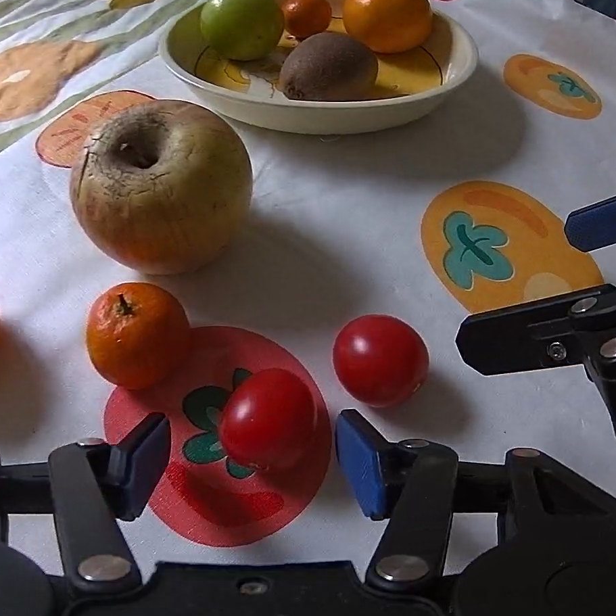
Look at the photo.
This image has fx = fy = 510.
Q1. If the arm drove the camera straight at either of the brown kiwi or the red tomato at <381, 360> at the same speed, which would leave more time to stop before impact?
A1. The brown kiwi

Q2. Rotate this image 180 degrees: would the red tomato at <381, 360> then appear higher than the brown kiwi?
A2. Yes

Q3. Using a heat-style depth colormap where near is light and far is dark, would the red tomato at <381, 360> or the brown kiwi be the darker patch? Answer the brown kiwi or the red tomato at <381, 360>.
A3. The brown kiwi

